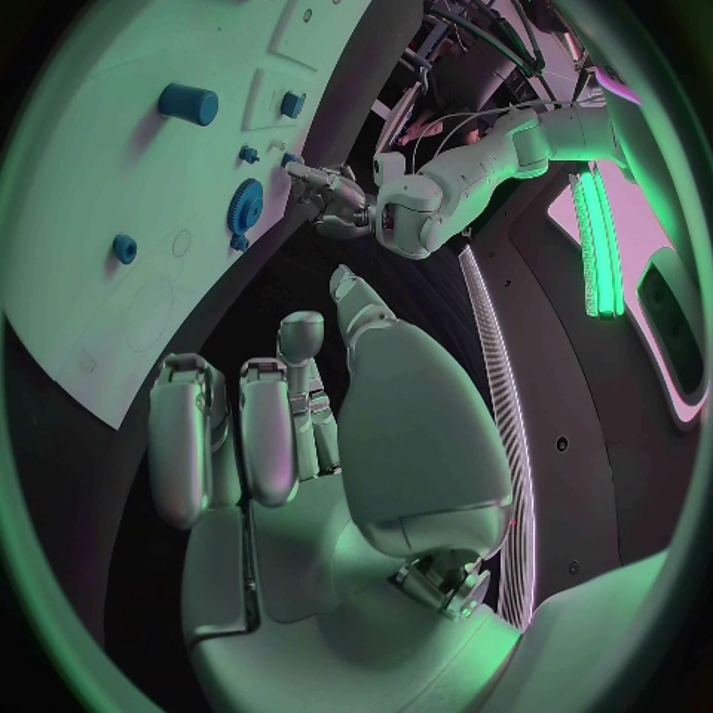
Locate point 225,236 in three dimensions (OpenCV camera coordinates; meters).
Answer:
(-0.161, -0.123, 0.211)

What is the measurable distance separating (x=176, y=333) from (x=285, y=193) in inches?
10.66

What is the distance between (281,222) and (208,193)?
0.277 meters

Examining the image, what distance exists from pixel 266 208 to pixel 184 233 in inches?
6.94

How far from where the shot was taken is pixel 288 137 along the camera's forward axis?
21.0 centimetres

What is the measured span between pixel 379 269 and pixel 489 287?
5.752 ft

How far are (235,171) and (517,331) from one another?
2150 mm

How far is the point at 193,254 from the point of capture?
16.6cm

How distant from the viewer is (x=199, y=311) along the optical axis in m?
0.246

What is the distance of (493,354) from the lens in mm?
1660

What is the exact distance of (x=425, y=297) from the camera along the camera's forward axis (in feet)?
4.715

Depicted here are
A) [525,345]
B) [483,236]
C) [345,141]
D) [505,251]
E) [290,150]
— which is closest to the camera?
[290,150]

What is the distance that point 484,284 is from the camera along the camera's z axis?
2.150 m

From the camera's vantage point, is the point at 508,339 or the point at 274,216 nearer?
the point at 274,216

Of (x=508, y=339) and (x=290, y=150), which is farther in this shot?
(x=508, y=339)

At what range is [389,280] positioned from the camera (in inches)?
48.25

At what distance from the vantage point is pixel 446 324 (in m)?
1.481

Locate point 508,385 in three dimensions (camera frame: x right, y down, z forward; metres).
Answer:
(1.341, 0.196, 1.391)

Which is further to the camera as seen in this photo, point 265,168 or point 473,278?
point 473,278

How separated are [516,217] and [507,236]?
0.977 ft

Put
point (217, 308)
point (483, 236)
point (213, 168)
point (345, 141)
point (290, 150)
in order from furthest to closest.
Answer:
1. point (483, 236)
2. point (345, 141)
3. point (217, 308)
4. point (290, 150)
5. point (213, 168)

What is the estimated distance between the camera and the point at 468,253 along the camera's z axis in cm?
270.5

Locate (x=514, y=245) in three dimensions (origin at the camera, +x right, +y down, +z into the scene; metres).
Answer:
(2.005, -1.086, 1.832)
